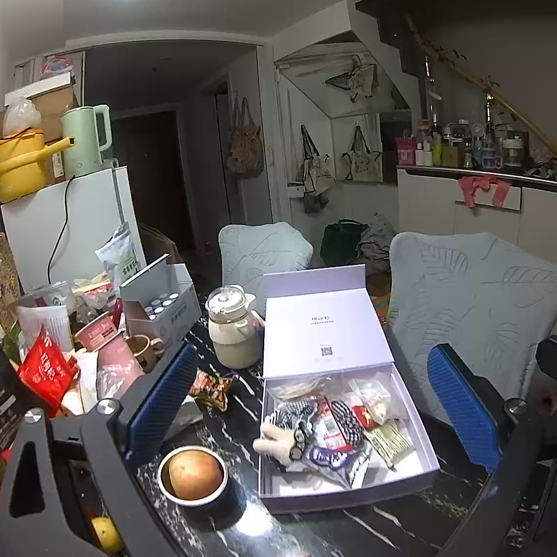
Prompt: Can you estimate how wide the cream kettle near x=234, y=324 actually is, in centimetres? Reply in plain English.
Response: To fit around the cream kettle near x=234, y=324, the fingers should spread 10.9 centimeters.

